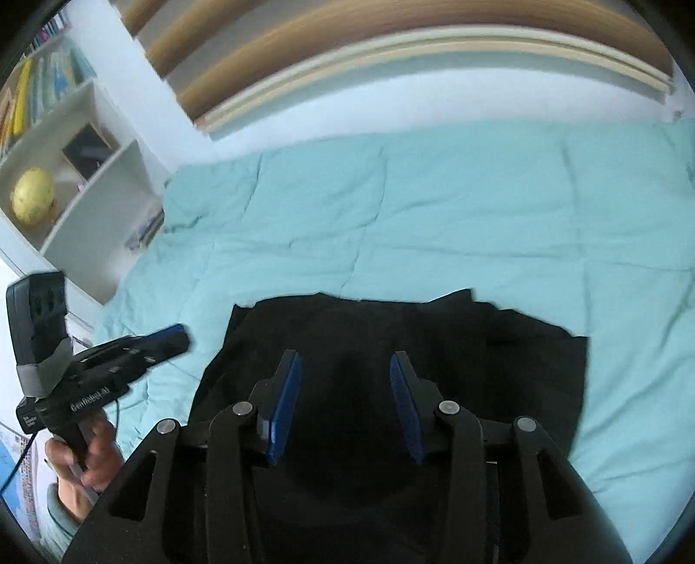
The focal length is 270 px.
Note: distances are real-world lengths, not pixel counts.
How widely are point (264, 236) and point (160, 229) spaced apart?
1.785ft

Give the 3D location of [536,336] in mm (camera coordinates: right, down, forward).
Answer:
(213, 51, 243)

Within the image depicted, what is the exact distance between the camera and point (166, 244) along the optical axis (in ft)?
2.290

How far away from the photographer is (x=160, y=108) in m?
0.592

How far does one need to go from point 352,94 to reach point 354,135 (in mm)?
118

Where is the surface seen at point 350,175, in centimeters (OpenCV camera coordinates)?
(0.8, -24.5, 53.1)

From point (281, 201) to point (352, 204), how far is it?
17.7 centimetres

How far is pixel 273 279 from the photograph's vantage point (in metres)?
0.445

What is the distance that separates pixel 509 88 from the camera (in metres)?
0.409

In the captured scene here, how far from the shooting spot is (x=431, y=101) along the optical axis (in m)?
0.509

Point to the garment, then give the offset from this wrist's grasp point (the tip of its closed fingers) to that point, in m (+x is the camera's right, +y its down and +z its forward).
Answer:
(435, 346), offset (0.084, 0.017, 0.116)

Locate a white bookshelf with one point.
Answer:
[74, 164]

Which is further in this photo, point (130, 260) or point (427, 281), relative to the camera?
point (130, 260)

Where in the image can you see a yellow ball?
[32,195]

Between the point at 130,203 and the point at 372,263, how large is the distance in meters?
1.133

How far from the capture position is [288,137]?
678 millimetres

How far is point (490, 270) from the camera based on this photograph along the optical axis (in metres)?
0.329

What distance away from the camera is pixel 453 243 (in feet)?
1.238

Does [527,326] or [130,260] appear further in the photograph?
[130,260]
